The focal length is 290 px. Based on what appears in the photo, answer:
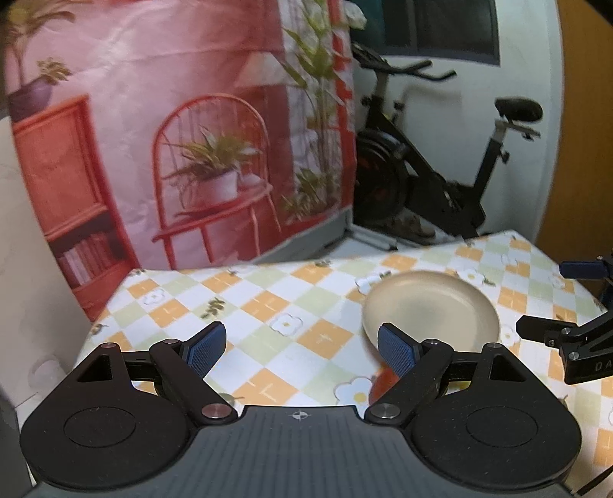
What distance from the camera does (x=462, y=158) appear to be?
1.23 m

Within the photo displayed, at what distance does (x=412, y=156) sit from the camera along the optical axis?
1175 mm

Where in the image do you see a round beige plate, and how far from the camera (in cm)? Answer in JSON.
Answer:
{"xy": [433, 307], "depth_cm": 38.4}

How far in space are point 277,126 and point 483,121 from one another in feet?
3.26

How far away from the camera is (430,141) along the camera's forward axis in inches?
51.75

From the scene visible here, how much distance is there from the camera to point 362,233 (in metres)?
1.47

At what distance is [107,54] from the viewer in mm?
429

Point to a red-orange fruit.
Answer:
(385, 383)

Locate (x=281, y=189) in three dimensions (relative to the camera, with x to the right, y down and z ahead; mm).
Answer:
(-69, -259, 1035)

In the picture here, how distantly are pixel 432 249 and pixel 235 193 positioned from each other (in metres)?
0.62

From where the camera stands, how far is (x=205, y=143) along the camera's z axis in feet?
2.44

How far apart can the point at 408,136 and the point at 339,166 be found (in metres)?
0.53

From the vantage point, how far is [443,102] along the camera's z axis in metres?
1.16

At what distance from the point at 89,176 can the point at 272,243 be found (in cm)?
70.5

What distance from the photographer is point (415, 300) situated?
399 millimetres

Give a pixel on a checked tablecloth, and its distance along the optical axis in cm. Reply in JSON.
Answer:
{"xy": [268, 307], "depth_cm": 42.6}

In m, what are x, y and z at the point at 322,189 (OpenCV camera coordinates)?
(0.091, -0.295, 1.193)

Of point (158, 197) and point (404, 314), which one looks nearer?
point (404, 314)

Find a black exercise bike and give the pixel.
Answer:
(440,199)

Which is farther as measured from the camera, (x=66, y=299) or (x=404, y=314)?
(x=66, y=299)

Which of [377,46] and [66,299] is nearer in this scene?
[66,299]
